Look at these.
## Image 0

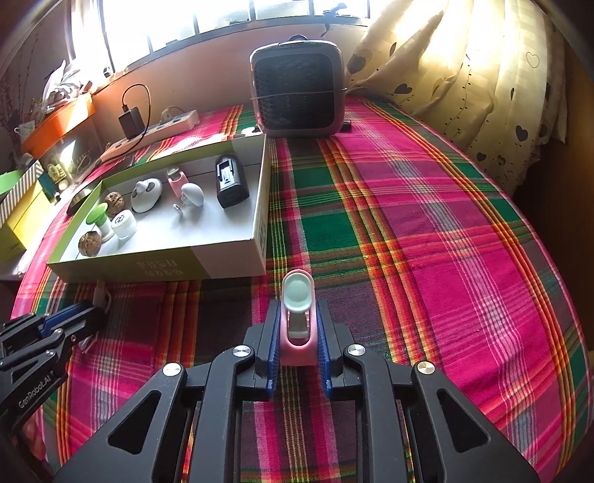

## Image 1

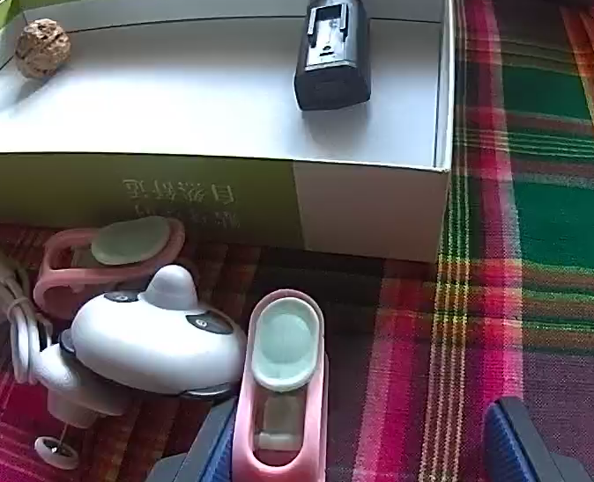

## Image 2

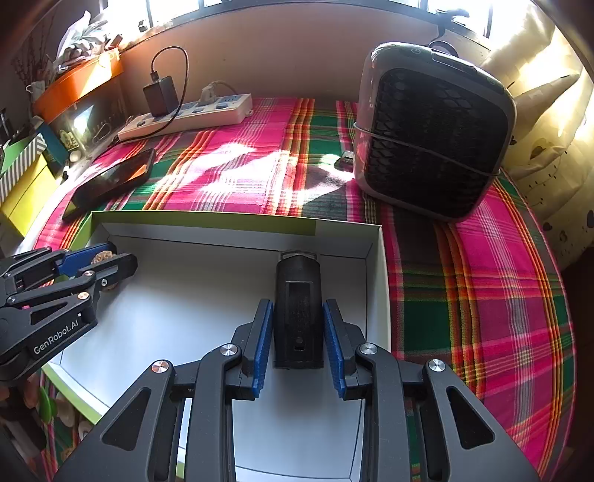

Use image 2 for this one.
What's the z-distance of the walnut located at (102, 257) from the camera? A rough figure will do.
~5 in
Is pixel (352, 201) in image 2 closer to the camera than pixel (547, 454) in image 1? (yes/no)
no
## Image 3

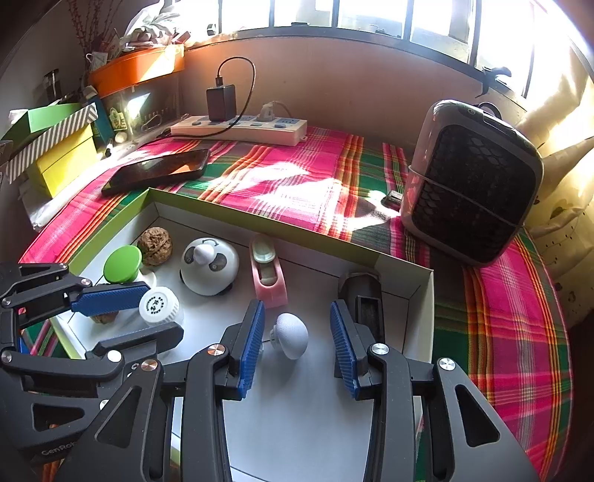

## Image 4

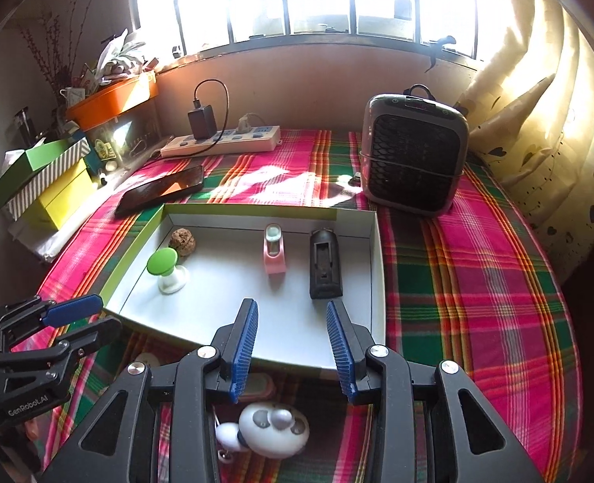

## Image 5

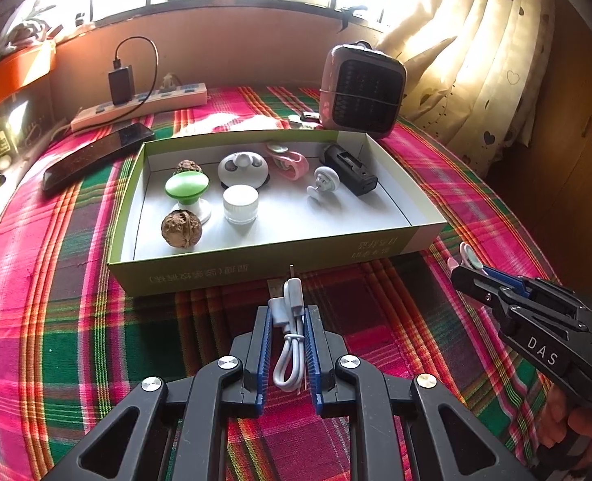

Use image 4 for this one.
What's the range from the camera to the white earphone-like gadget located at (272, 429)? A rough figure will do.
~4 in
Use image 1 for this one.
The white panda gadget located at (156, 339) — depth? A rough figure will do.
~5 in
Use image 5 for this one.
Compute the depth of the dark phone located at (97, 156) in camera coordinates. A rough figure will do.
~9 in
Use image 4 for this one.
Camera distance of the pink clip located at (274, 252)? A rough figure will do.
~8 in
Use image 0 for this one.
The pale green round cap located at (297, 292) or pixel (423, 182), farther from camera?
pixel (423, 182)
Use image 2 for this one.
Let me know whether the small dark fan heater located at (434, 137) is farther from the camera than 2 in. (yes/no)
yes
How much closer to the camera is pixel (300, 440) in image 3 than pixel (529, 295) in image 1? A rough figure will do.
2 in
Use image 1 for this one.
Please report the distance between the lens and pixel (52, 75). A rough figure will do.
~10 in
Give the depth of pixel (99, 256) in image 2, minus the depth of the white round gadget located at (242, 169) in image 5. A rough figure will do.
-3 in
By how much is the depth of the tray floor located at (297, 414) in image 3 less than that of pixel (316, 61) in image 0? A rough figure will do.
4 in
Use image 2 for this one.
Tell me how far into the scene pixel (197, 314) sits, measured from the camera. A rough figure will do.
~5 in
